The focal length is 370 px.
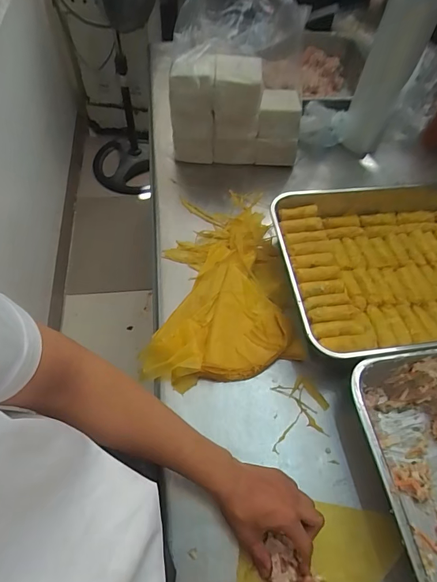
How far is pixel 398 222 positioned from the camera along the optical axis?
0.768 meters

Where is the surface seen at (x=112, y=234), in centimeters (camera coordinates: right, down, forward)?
(-64.9, -34.7, 227.6)

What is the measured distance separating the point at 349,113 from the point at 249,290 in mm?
579

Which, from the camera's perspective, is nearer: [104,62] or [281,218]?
[281,218]

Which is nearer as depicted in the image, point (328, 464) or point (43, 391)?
point (43, 391)

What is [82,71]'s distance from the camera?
2.039 metres

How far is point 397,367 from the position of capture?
55.4cm

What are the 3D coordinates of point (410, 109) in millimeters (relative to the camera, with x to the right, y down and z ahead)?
(506, -480, 984)

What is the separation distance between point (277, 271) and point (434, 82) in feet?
2.400

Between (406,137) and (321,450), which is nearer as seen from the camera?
(321,450)

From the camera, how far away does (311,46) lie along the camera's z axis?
1092 millimetres

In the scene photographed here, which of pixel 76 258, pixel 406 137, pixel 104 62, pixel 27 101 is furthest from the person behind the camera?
pixel 76 258

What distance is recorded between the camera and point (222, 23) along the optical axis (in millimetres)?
777

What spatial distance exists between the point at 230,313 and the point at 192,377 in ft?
0.407

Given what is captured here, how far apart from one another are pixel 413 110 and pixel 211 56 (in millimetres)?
564

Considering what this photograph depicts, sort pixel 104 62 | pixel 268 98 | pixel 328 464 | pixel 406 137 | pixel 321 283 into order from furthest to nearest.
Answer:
pixel 104 62 > pixel 406 137 > pixel 268 98 > pixel 321 283 > pixel 328 464

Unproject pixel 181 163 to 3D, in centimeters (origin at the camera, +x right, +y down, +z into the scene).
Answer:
(-8.9, -30.6, 89.5)

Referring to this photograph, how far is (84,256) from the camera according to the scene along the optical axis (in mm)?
2365

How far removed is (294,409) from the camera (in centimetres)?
57.2

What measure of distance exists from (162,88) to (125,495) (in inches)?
42.83

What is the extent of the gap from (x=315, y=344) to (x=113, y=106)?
2075 millimetres

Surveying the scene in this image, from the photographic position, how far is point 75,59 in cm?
200.3

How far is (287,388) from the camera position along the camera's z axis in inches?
23.25
